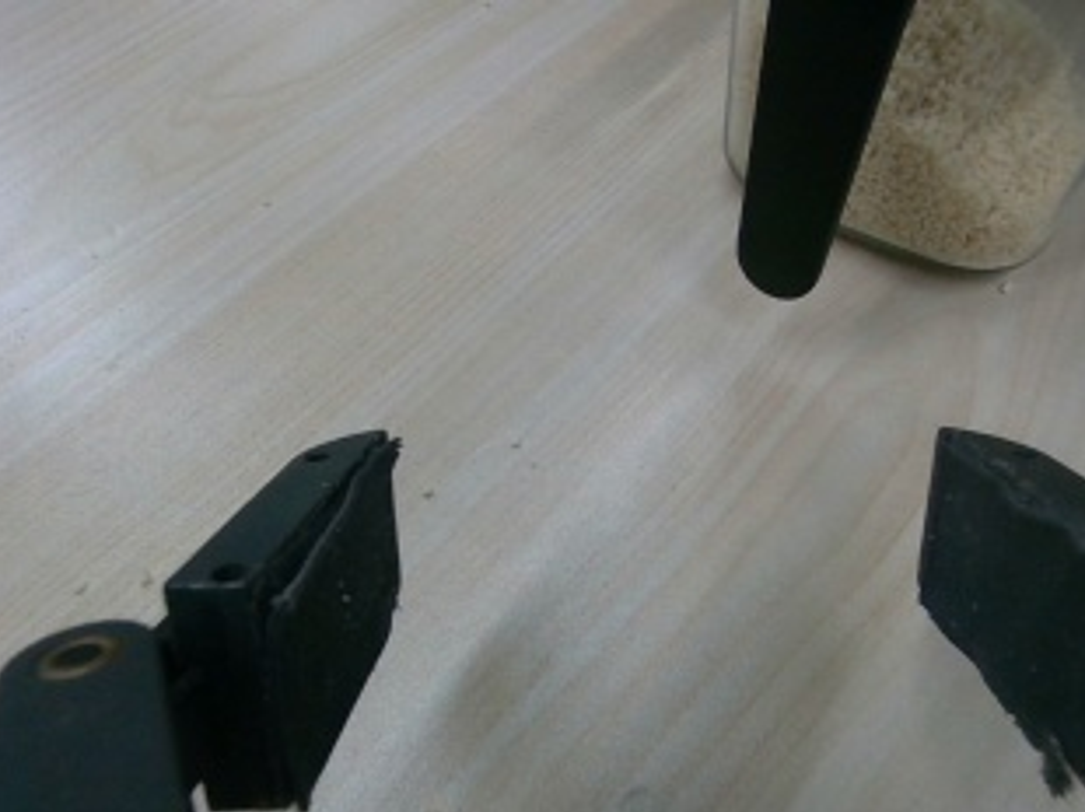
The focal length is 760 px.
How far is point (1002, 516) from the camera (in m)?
0.080
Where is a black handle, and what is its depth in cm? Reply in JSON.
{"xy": [831, 43], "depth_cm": 10.1}
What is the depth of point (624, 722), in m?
0.117
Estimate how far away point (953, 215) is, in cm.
15.0
